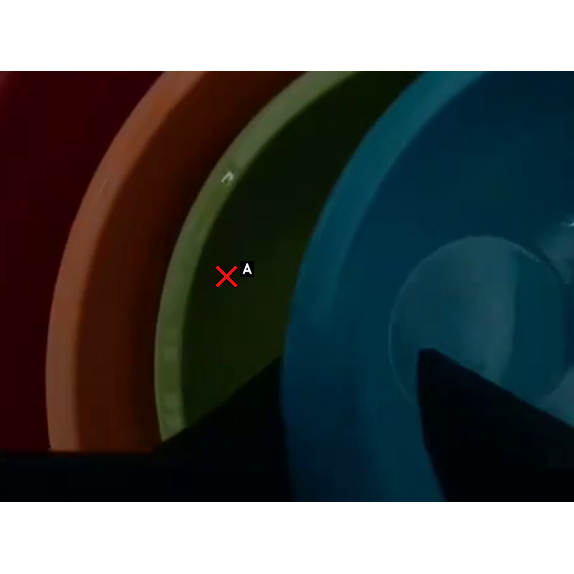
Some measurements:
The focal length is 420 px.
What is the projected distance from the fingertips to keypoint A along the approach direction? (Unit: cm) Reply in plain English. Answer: Around 1.5 centimeters forward.
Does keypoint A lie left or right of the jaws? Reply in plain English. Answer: My answer: left.
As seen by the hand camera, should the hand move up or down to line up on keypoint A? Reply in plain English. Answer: Head up to aim at keypoint A.
